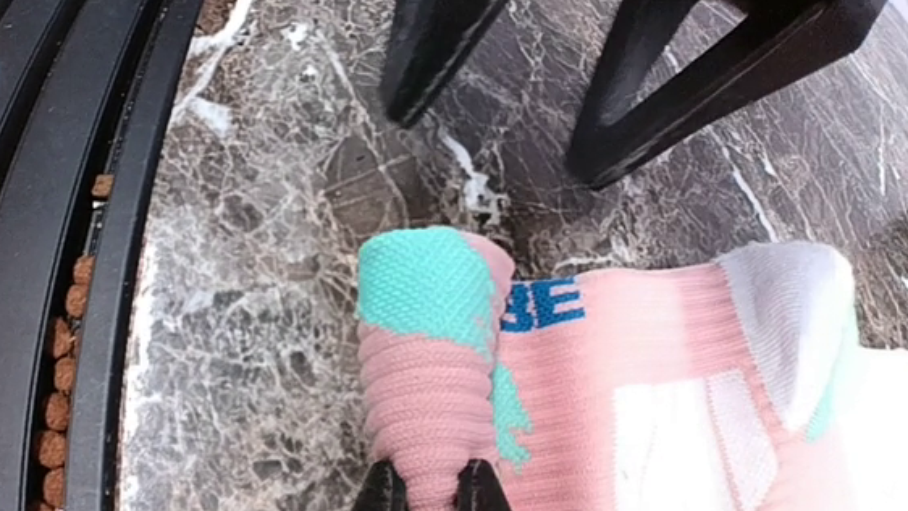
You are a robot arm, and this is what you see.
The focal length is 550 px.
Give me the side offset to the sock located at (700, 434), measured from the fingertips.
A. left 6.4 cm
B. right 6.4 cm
B

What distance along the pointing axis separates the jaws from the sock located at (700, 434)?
1.7 cm

